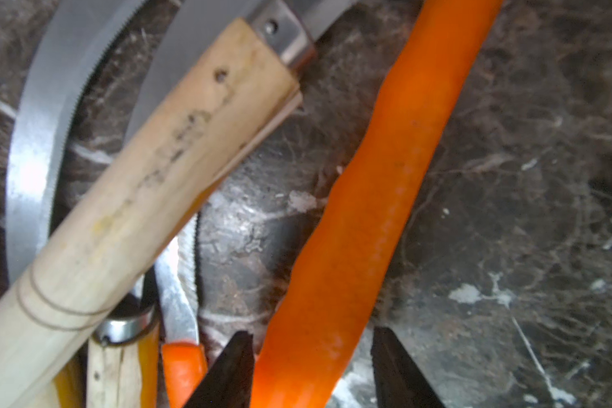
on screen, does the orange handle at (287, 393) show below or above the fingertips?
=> below
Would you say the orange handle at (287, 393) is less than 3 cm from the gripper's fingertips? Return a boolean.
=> true
